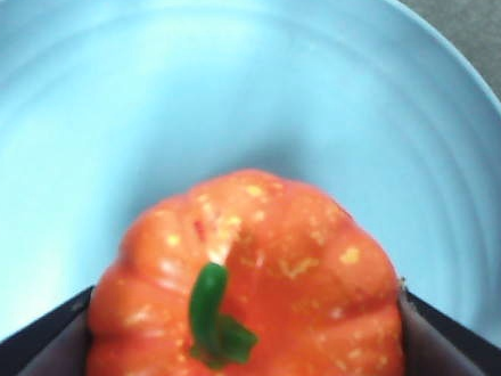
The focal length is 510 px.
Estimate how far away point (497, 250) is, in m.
0.16
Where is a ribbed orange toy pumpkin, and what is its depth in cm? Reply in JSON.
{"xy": [248, 317], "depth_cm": 10.7}
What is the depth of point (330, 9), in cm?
15.5
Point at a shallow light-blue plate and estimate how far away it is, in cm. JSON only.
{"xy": [9, 135], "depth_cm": 15.5}
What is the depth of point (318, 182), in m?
0.17
